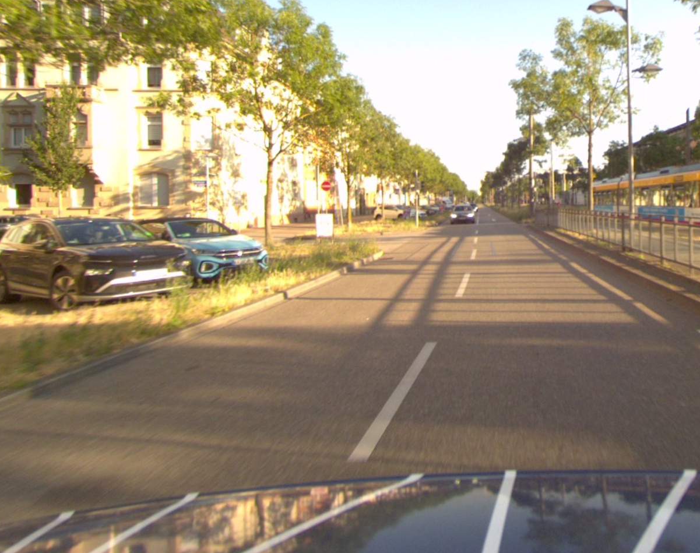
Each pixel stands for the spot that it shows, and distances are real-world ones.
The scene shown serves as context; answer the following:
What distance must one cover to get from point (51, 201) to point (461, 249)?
1128 inches

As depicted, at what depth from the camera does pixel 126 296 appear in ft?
34.8

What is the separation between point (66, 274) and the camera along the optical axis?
10.2 metres

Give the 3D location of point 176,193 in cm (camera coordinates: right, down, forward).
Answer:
(-964, -525, 3647)

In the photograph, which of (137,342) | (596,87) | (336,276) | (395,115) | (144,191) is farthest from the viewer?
(395,115)

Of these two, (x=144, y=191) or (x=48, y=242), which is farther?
(x=144, y=191)

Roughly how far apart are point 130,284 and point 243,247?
3277 mm

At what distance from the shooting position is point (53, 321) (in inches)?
417

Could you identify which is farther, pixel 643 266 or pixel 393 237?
pixel 393 237

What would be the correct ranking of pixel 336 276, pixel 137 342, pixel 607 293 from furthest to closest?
1. pixel 336 276
2. pixel 607 293
3. pixel 137 342

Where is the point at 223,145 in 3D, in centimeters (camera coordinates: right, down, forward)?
(-735, -843, 3697)

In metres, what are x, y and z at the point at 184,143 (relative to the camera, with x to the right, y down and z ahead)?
(-9.29, -8.26, 35.95)

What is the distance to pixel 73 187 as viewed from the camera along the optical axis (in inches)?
1487

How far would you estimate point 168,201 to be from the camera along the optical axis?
36989 mm

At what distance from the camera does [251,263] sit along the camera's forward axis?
12.4m

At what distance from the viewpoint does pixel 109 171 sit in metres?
37.0

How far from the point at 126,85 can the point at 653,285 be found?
3517 centimetres

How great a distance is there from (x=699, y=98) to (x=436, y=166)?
42.3 meters

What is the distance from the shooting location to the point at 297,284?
1150cm

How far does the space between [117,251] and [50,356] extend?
412cm

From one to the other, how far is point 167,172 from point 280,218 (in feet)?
37.6

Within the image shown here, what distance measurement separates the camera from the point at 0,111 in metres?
38.1

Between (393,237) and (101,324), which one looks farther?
(393,237)
